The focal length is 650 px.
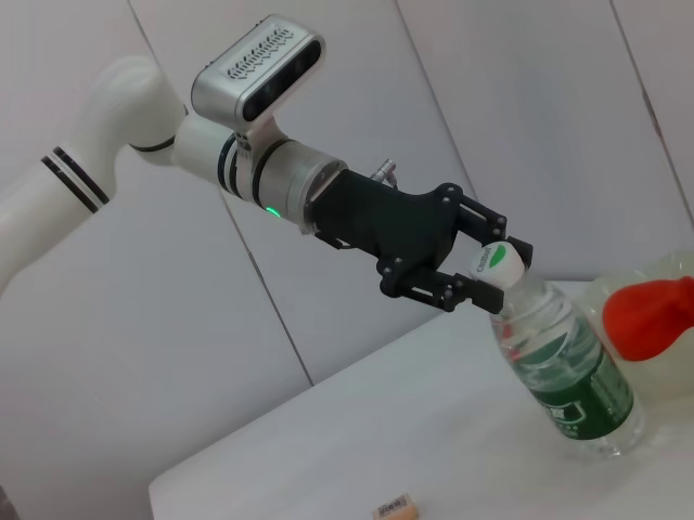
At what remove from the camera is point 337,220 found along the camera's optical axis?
44.7 cm

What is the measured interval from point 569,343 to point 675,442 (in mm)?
107

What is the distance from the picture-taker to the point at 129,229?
2.841 feet

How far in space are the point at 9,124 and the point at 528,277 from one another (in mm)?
687

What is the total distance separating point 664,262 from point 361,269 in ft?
1.469

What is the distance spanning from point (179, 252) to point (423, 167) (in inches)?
15.15

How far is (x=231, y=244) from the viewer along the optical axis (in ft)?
3.010

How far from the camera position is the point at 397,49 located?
982 millimetres

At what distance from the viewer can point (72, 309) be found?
2.755 ft

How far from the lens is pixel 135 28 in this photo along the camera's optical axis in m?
0.870

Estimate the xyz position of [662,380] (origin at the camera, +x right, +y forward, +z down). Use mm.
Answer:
(226, 487, 88)

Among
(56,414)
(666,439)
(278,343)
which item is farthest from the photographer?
(278,343)

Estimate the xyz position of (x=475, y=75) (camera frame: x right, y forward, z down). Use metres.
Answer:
(0.161, 0.880, -0.249)

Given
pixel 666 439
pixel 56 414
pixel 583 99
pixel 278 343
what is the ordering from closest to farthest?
pixel 666 439
pixel 583 99
pixel 56 414
pixel 278 343

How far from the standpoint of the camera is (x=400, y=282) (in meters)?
0.428

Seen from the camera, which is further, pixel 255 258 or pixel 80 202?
pixel 255 258

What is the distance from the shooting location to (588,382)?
1.425 ft

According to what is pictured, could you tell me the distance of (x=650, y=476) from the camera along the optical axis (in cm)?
43.1

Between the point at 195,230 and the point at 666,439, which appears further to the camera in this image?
the point at 195,230

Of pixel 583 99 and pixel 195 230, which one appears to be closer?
pixel 583 99

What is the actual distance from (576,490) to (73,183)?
411 mm

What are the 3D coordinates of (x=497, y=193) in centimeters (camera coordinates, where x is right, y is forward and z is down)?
(21.1, 97.0, -10.1)

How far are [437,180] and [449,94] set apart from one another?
13.0 centimetres
